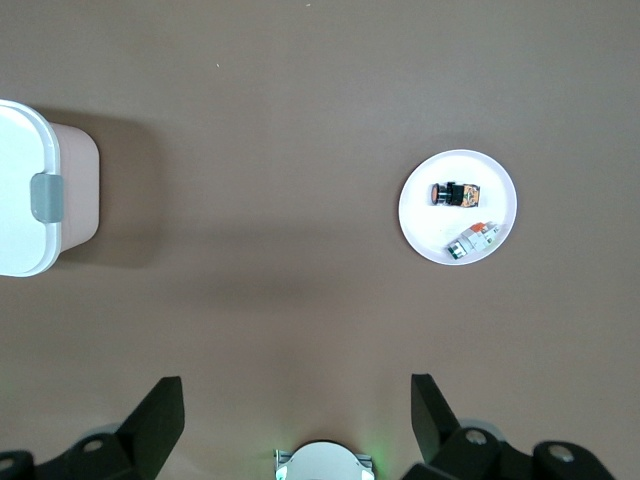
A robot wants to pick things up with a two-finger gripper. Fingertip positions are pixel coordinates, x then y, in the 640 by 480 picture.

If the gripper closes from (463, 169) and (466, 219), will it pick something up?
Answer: Yes

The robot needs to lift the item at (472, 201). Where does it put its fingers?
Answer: [[452, 211], [454, 175]]

